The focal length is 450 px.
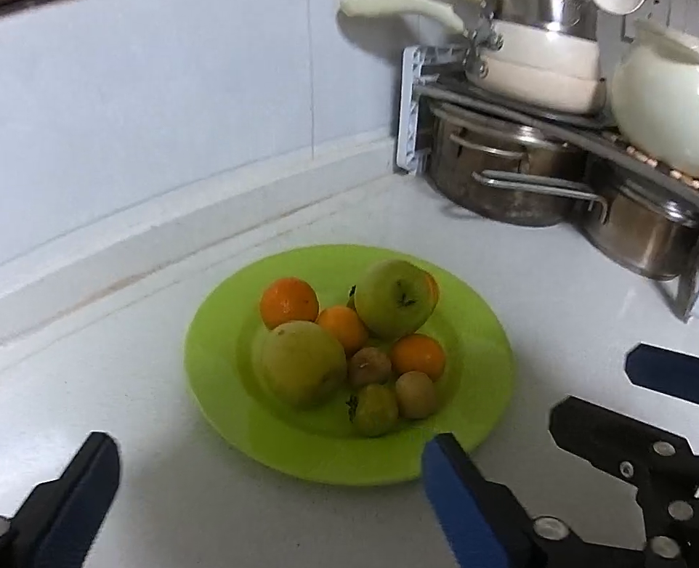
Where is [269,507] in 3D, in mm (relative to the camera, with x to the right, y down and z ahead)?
(-40, 118, 213)

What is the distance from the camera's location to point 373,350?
273mm

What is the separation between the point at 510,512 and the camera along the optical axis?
0.242 feet

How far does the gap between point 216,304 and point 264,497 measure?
0.15 m

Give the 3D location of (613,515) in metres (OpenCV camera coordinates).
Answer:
(0.169, 0.133, 0.212)

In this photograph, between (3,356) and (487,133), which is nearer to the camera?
(3,356)

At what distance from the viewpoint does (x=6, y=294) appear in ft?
0.90

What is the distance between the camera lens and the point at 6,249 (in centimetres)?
27.3

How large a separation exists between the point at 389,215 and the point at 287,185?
0.11 m

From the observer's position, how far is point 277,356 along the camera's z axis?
0.794 feet

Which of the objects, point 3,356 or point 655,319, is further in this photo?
point 655,319

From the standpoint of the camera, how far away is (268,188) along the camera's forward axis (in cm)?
43.4

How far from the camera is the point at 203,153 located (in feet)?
1.24

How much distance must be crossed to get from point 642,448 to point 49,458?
29.8cm

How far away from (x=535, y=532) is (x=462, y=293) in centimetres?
28.3

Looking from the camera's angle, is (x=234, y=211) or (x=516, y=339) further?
(x=234, y=211)

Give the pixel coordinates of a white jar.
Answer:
(676, 110)

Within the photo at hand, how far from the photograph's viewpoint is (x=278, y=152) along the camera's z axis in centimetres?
44.2

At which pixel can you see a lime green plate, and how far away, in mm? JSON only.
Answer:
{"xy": [480, 378], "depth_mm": 280}
